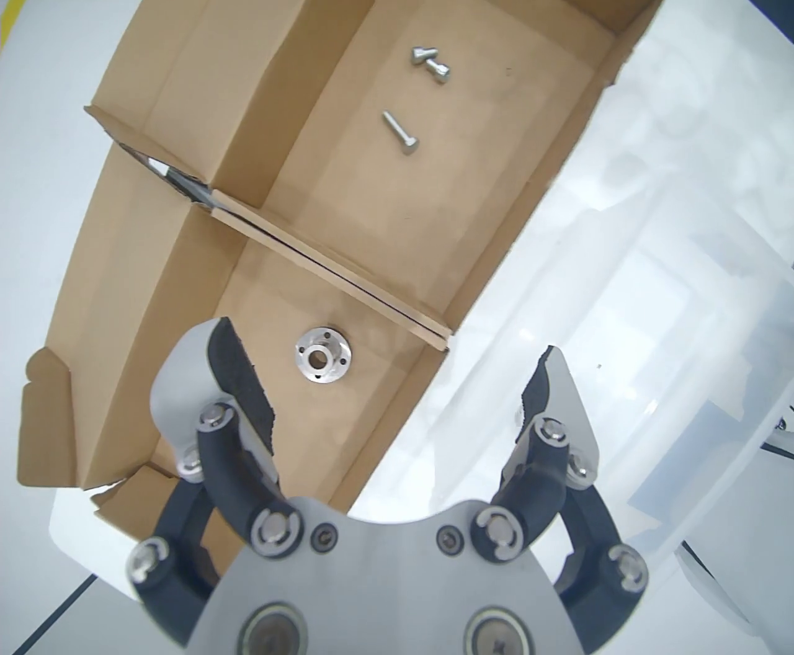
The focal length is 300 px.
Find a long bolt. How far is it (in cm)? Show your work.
Position in the image: (399, 134)
Opposite edges: (382, 117), (415, 150)
Apparent size = sqrt((415 - 382)**2 + (150 - 117)**2) = 47 px
True size ~ 4.3 cm
Depth = focal length * true size / apparent size = 300 * 4.3 / 47 = 27.4 cm
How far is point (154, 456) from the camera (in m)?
0.327
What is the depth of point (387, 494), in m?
0.322
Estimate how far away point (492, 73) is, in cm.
25.0
